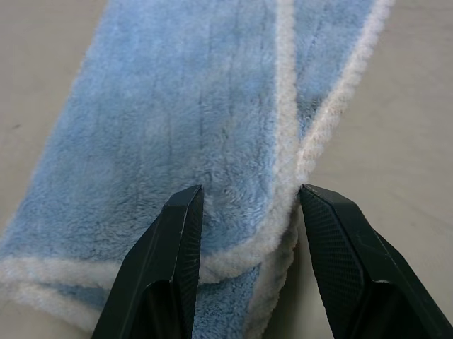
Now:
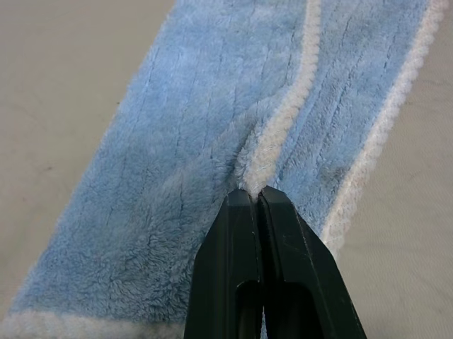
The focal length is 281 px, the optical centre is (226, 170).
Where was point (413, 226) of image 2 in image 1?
[394, 148]
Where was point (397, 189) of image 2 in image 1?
[378, 114]
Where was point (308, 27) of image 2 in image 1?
out of view
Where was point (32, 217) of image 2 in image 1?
[7, 173]
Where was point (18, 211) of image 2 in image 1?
out of view
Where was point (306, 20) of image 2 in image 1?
out of view
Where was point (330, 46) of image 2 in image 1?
out of view
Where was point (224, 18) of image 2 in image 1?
out of view
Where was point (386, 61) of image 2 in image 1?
out of view
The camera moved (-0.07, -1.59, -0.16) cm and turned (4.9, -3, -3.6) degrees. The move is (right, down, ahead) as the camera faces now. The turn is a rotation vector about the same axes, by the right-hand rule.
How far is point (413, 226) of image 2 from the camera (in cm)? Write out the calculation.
Same point in image 1: (394, 148)
Lens distortion: small
Without the rotation = (394, 148) rotated by (-4.9, 3, 3.6) degrees = (415, 183)
Shift in y = 183 - 226 = -43 px
Pixels from centre = 183 - 170 = 13 px
Depth = (focal length · move down - pixels from centre · move ahead) / shift = (281 · (-1.59) - 13 · (-0.16)) / (-43) = (-446.79 - (-2.08)) / (-43) = -444.71 / (-43) = 10.3 cm
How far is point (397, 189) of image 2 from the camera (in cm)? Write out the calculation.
Same point in image 1: (378, 114)
Lens distortion: small
Without the rotation = (378, 114) rotated by (-4.9, 3, 3.6) degrees = (398, 148)
Shift in y = 148 - 189 = -41 px
Pixels from centre = 148 - 170 = -22 px
Depth = (focal length · move down - pixels from centre · move ahead) / shift = (281 · (-1.59) - (-22) · (-0.16)) / (-41) = (-446.79 - 3.52) / (-41) = -450.31 / (-41) = 11.0 cm
